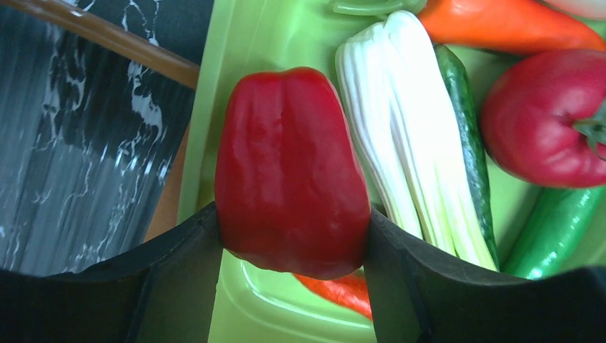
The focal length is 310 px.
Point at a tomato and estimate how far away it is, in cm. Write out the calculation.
Pixel: (543, 118)
Endpoints: (543, 53), (543, 186)
Size in pixels = 186 - 53 = 133 px
Real size ≈ 7.5 cm
Distance from the camera = focal length · real size / size in pixels = 310 · 7.5 / 133 = 17.5 cm
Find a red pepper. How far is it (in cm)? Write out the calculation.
Pixel: (289, 164)
Endpoints: (275, 72), (302, 275)
Size in pixels = √((302 - 275)² + (275 - 72)²) = 205 px
Real size ≈ 8.6 cm
Distance from the camera = focal length · real size / size in pixels = 310 · 8.6 / 205 = 13.0 cm
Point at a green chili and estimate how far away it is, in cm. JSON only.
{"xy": [554, 229], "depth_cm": 21.3}
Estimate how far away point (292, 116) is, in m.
0.123
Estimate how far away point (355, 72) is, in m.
0.170
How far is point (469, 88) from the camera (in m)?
0.187
